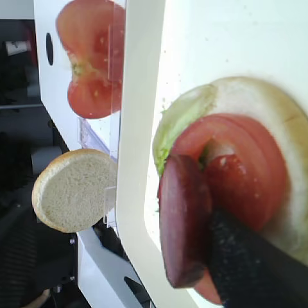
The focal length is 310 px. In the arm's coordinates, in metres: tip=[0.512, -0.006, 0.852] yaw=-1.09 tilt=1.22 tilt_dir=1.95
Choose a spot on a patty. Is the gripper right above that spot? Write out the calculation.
Patty: pixel (183, 224)
Going straight down, the gripper lands at: (172, 220)
Error right in the image ≈ 0.009 m
Error up in the image ≈ 0.003 m
Image right, in the arm's axes = (cos(yaw), sin(yaw)) = (cos(-1.09), sin(-1.09)) = (0.462, -0.887)
Image up, in the arm's axes = (-sin(yaw), cos(yaw)) = (0.887, 0.462)
Move = error right * image right + error up * image up = 0.009 * (0.462, -0.887) + 0.003 * (0.887, 0.462) = (0.007, -0.007) m
Target = tip + move = (0.512, -0.006) + (0.007, -0.007) = (0.519, -0.013) m
Distance to move = sqrt(0.007^2 + (-0.007)^2) = 0.010 m
Lined up (within 0.02 m)? 0.010 < 0.02, so yes
